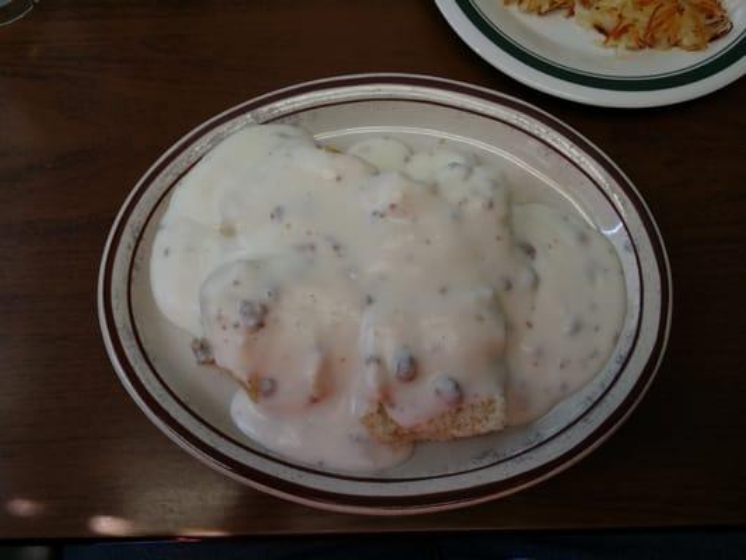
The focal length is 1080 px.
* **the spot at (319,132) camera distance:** 25.1 in.
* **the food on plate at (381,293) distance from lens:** 21.1 in.
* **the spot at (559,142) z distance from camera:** 24.1 in.
